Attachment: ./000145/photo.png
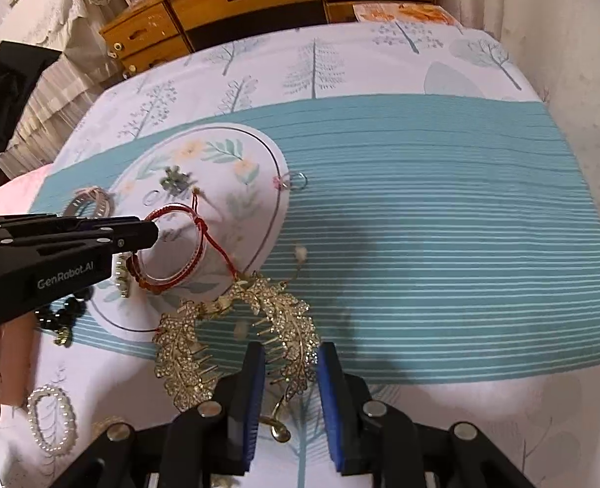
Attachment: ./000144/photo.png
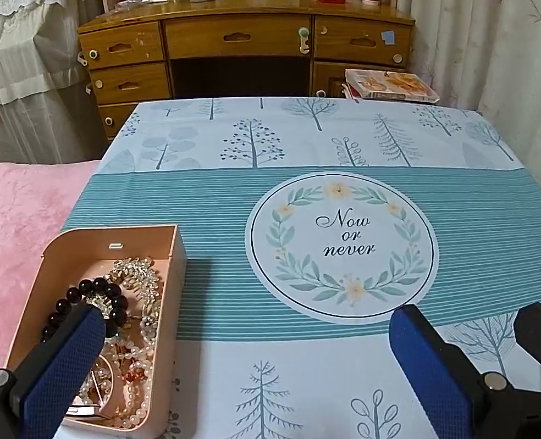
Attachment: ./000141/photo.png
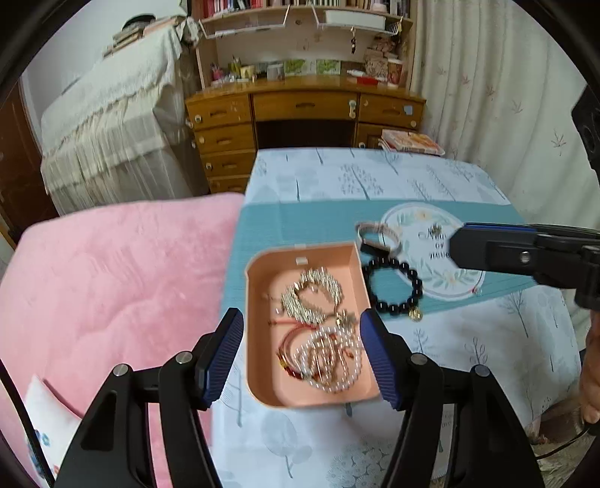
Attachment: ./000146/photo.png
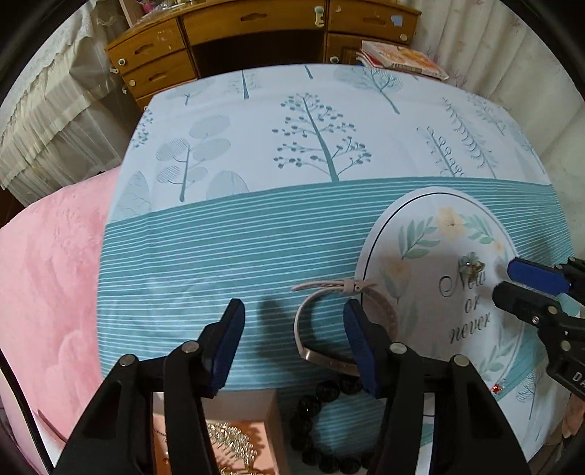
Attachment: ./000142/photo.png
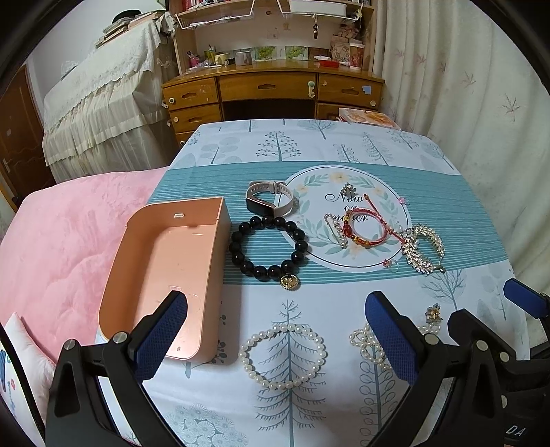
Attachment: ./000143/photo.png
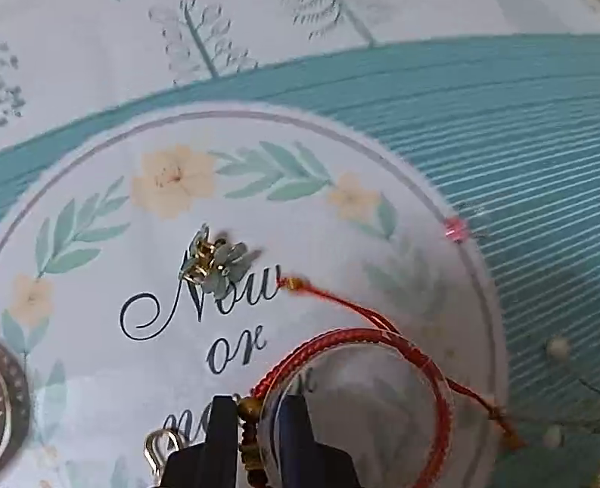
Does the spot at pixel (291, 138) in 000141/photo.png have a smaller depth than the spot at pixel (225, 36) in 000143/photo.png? Nope.
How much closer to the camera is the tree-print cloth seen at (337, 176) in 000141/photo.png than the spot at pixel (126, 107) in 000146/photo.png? 227 mm.
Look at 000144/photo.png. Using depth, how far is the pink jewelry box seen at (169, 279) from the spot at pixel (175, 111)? 377 mm.
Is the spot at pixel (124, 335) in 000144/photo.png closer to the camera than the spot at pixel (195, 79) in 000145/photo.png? Yep.
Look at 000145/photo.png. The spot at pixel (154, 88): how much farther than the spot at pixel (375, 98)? 127 mm.
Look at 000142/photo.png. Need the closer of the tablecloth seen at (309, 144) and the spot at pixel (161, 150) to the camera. The tablecloth seen at (309, 144).
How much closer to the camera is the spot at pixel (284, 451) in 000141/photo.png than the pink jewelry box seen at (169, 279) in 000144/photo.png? 79 mm.
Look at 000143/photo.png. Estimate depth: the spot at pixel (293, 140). 185 mm.
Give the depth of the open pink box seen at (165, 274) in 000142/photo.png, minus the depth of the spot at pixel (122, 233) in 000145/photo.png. 66 mm.
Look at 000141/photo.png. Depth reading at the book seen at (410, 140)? 800 mm.
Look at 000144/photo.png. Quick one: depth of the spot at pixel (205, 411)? 219 mm.
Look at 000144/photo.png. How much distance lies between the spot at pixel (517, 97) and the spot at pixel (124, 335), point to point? 779 mm.
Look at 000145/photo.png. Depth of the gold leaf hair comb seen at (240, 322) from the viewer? 156 mm.
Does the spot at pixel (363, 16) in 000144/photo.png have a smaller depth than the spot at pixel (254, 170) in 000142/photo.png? Nope.
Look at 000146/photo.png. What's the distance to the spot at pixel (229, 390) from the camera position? 128 mm.
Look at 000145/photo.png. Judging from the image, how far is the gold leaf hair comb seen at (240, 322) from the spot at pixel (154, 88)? 388 mm.
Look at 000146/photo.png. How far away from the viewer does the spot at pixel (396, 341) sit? 133 mm.
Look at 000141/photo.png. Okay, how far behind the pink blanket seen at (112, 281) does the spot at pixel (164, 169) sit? 576 mm.
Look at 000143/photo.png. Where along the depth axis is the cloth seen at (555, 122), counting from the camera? 209 mm.
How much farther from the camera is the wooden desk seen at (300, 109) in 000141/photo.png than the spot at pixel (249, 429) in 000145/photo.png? 849 mm.
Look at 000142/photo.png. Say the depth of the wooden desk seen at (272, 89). 871 mm.
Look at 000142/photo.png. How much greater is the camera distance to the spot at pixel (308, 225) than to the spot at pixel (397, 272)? 49 mm.
